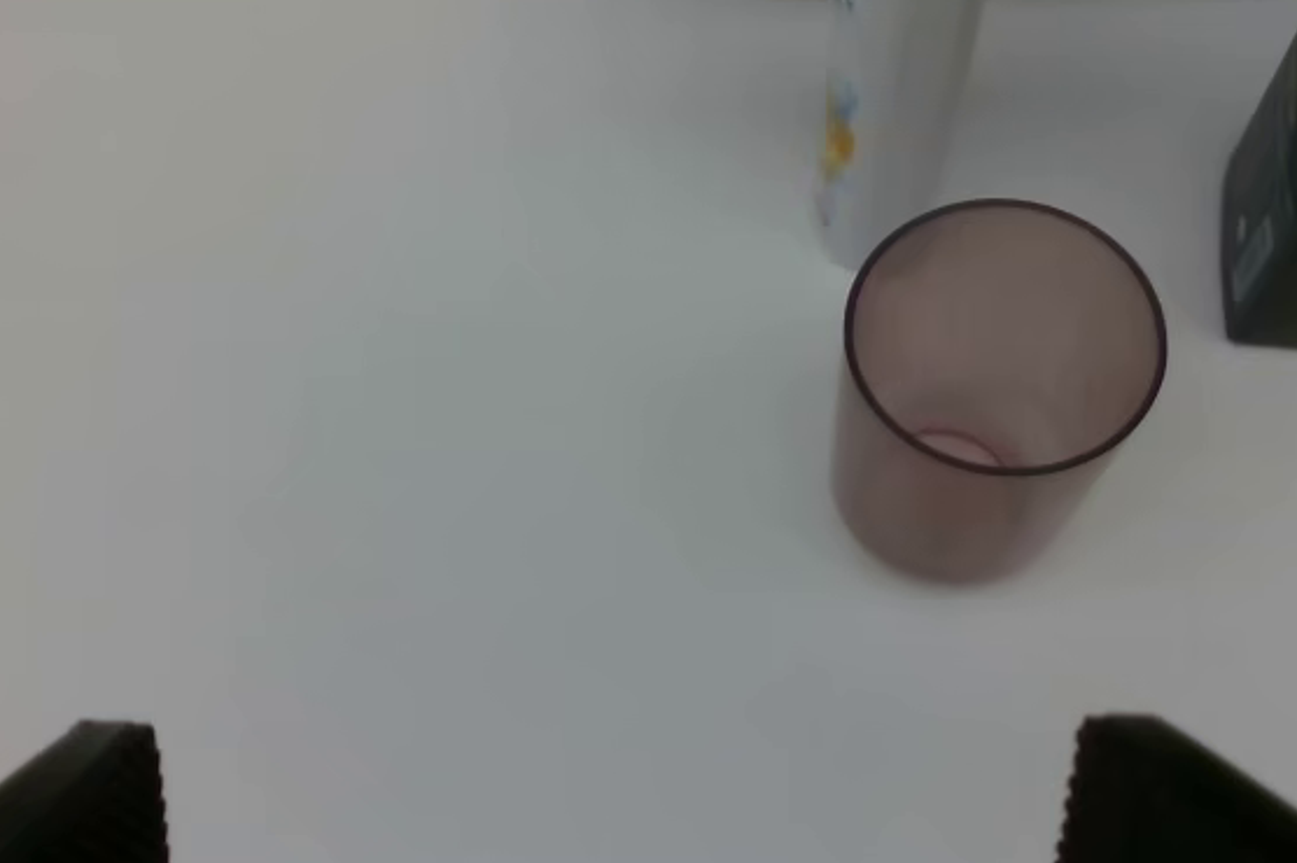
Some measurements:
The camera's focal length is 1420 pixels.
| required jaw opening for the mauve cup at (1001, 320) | 6.3 cm |
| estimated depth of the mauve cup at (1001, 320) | 35.1 cm |
